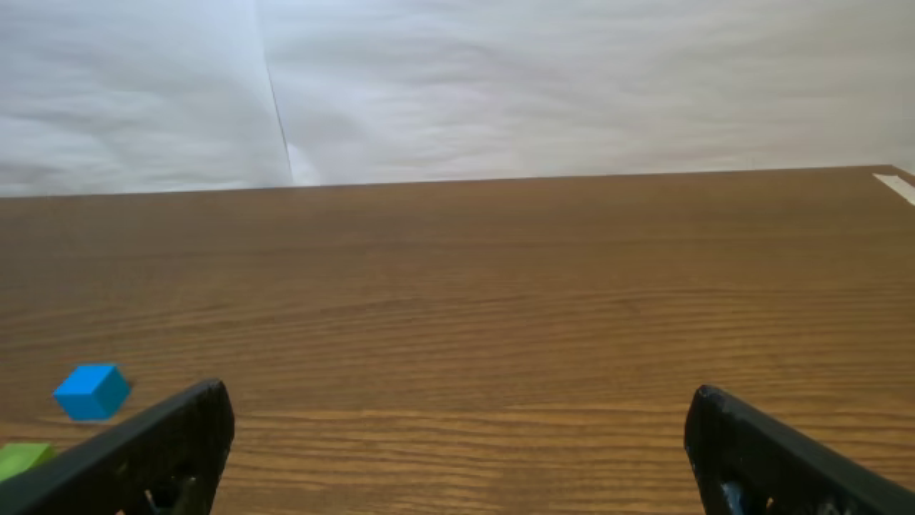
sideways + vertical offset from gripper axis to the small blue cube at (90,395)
24.4 cm to the left, 14.8 cm down
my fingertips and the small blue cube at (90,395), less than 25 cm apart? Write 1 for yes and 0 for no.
0
